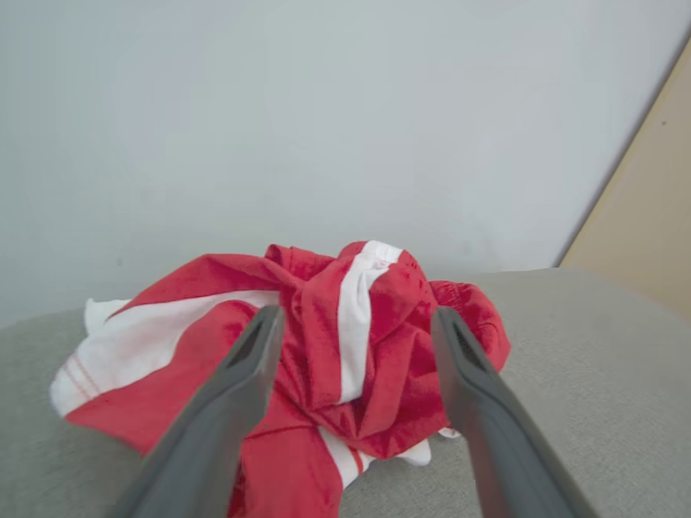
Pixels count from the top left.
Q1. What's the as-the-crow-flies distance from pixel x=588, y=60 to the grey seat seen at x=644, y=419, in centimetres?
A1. 75.4 centimetres

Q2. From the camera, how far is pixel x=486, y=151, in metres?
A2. 0.759 metres

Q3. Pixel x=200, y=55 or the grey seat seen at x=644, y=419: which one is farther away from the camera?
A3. Pixel x=200, y=55

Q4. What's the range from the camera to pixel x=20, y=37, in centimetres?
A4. 37.5 centimetres

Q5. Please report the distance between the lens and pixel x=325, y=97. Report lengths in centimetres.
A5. 55.1 centimetres

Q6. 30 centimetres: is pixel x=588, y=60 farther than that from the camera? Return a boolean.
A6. True

